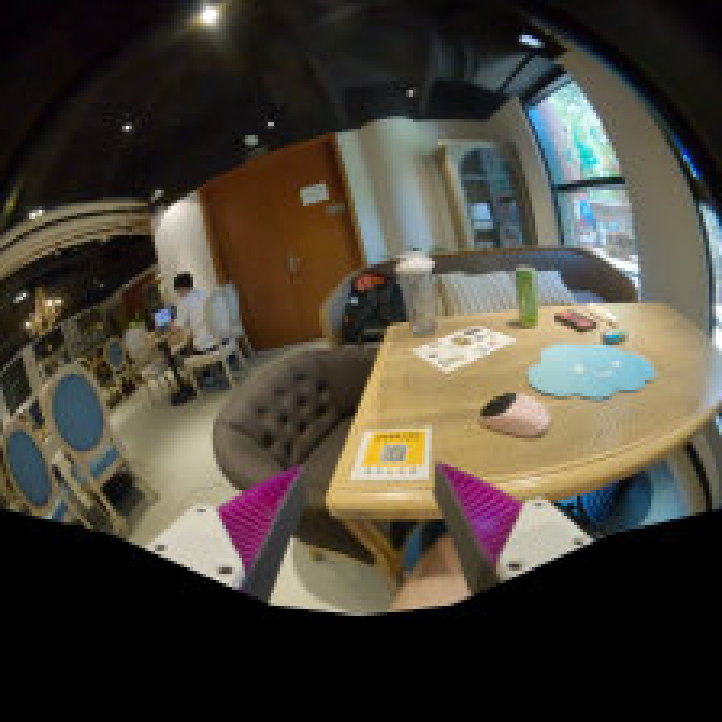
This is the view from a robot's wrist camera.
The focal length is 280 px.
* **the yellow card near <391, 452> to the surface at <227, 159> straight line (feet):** 13
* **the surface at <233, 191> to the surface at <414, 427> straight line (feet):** 12
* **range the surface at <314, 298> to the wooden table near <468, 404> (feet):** 10
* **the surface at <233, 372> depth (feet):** 10
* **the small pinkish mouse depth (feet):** 1
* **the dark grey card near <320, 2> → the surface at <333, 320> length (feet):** dark grey card not visible
